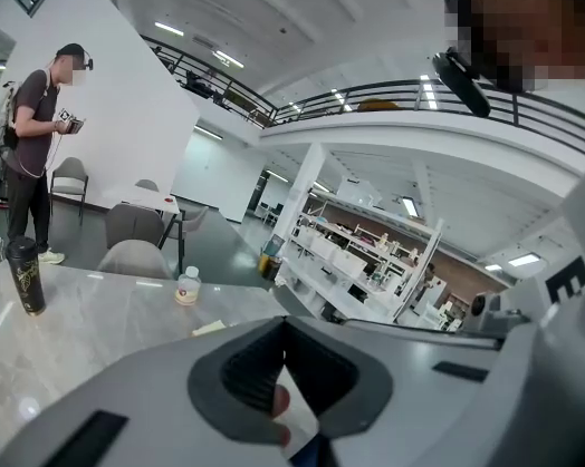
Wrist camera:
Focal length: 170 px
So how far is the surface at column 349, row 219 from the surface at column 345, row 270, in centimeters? 394.3
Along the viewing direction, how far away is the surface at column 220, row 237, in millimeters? 3473
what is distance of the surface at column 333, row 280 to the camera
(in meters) 2.276
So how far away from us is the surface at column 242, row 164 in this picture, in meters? 5.205
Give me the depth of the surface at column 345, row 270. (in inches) 74.3
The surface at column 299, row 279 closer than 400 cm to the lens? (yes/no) Yes
